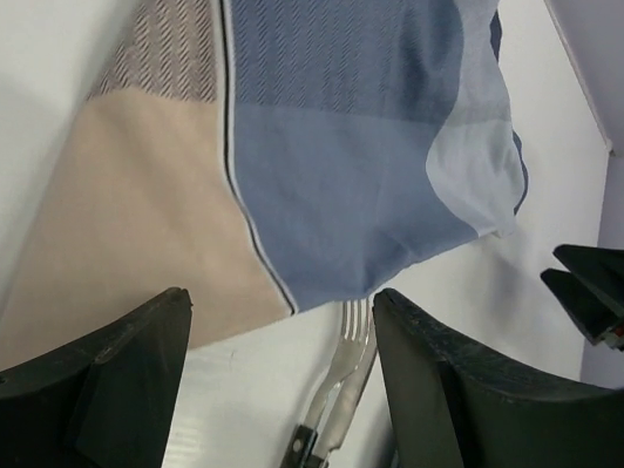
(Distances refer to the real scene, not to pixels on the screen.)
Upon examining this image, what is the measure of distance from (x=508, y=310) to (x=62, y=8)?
1.560 ft

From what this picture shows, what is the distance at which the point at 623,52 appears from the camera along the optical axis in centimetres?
65.0

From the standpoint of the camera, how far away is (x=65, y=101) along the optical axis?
0.18m

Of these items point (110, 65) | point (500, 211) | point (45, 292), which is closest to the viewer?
point (45, 292)

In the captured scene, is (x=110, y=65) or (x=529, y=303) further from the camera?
(x=529, y=303)

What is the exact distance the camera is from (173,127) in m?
0.20

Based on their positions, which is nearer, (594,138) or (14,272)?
(14,272)

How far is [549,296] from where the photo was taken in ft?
1.95

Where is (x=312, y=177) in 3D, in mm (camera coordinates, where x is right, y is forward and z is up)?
(0, 253, 31)

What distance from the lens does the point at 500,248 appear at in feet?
1.57

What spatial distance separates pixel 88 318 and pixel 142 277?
0.082ft

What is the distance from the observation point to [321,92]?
24.7 centimetres

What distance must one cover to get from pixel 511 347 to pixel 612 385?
1.175 ft

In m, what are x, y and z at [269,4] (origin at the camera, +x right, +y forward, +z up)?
(-0.020, 0.215, 0.107)

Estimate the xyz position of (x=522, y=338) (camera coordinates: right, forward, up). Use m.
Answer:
(0.241, 0.526, -0.120)

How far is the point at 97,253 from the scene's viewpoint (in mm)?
173

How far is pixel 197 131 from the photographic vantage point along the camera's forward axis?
20.1 cm

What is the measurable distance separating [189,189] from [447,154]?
26.2 centimetres

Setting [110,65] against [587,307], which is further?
[587,307]

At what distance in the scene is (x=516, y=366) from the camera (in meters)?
0.09

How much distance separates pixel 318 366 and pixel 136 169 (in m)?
0.17

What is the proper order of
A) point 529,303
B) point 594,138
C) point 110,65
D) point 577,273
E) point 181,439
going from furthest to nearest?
point 594,138 > point 529,303 > point 577,273 > point 181,439 > point 110,65

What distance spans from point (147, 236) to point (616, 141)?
2.943ft
